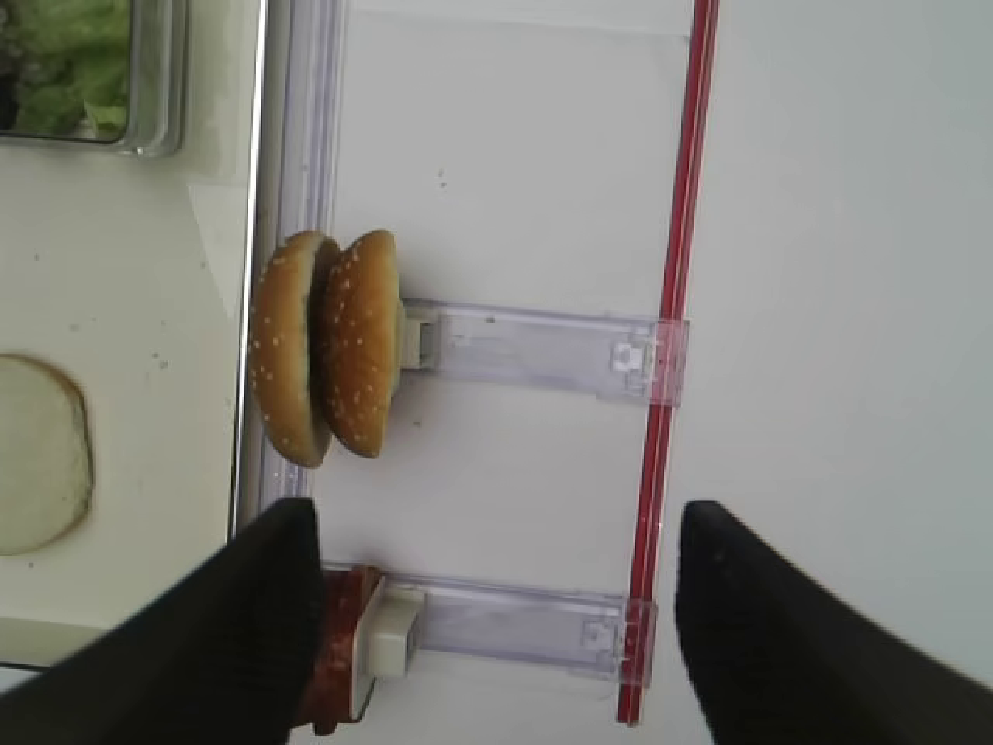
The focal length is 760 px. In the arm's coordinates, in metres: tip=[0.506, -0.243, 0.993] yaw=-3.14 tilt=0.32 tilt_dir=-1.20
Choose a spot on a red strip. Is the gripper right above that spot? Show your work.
Red strip: at (640, 644)
Spot straight below the gripper: (554, 383)
Offset right in the image ≈ 0.041 m
Offset up in the image ≈ -0.120 m
Image right, in the arm's axes = (cos(yaw), sin(yaw)) = (cos(-3.14), sin(-3.14)) = (-1.000, -0.002)
Image up, in the arm's axes = (-sin(yaw), cos(yaw)) = (0.002, -1.000)
Move = offset right × image right + offset up × image up = 0.041 × (-1.000, -0.002) + (-0.120) × (0.002, -1.000) = (-0.041, 0.120) m
New position = tip + move = (0.506, -0.243) + (-0.041, 0.120) = (0.465, -0.123) m
Distance to move = √((-0.041)² + 0.120²) = 0.127 m
Lined up (within 0.02 m)? 0.127 ≥ 0.02, so no
